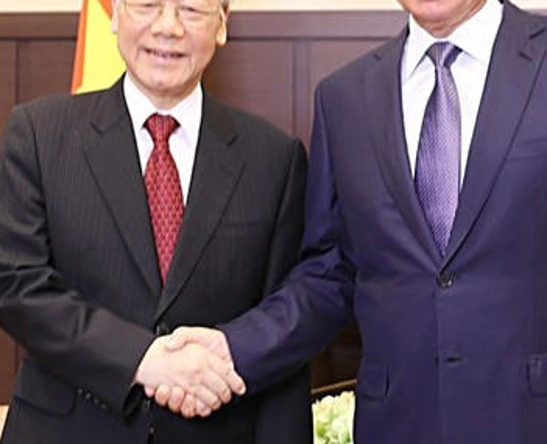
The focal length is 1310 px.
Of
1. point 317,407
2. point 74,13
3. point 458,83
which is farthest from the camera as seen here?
point 74,13

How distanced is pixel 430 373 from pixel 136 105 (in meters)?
0.74

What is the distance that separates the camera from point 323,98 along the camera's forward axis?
2363 millimetres

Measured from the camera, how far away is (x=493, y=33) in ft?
7.15

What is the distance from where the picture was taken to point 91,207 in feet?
7.49

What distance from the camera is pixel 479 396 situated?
2.04 metres

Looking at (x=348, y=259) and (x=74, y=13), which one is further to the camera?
(x=74, y=13)

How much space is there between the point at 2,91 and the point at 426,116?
101 inches

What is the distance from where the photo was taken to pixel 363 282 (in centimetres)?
221

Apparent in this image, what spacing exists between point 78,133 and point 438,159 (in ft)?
2.16

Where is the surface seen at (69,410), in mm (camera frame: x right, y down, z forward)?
(-347, 322, 2264)

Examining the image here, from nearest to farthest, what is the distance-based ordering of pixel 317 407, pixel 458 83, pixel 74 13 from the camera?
1. pixel 458 83
2. pixel 317 407
3. pixel 74 13

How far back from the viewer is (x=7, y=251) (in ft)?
7.45

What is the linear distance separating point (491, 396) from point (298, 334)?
0.39m

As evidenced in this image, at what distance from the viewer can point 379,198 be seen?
2.15 m

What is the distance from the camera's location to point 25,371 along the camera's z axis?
2330mm

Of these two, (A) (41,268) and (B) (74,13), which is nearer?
(A) (41,268)

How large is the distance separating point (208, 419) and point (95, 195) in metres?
0.44

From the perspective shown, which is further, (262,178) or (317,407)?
(317,407)

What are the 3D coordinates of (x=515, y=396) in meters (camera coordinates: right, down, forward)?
(0.38, 0.27, 2.03)

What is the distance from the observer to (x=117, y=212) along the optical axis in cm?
227

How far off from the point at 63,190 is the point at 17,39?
223cm

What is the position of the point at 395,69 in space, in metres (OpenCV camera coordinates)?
(0.21, -0.26, 2.23)
